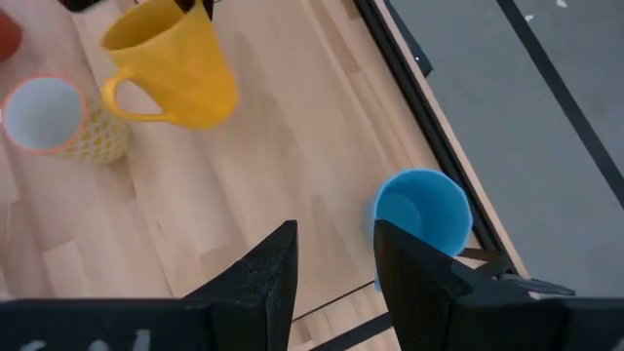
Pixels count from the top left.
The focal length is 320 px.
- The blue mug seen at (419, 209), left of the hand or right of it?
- Right.
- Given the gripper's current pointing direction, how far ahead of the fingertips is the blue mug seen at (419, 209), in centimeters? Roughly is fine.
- Approximately 23 cm.
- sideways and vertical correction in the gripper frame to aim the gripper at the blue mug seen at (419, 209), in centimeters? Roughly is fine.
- Right: 11 cm, then down: 10 cm.
